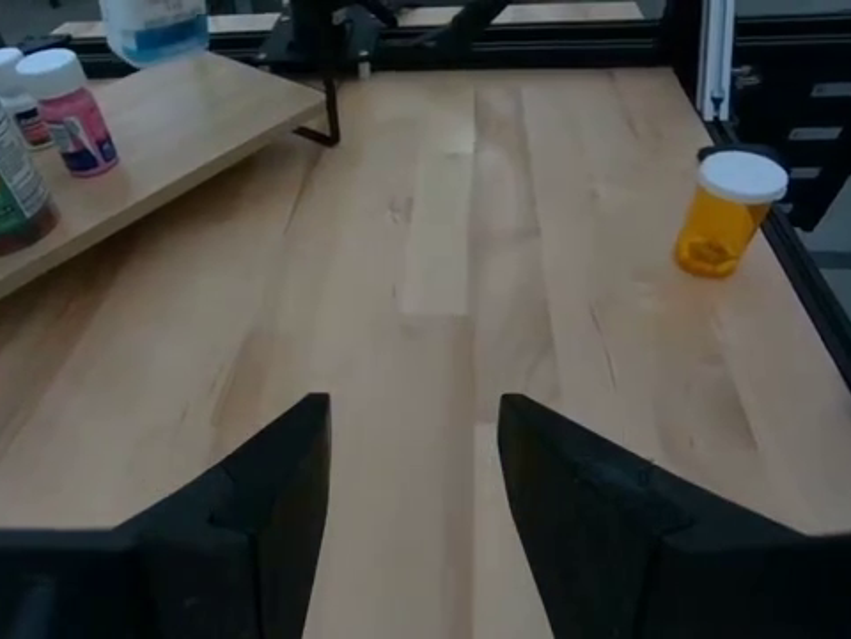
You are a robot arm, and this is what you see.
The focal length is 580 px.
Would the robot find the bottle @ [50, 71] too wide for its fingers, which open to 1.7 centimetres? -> yes
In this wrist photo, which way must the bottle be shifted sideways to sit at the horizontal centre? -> right
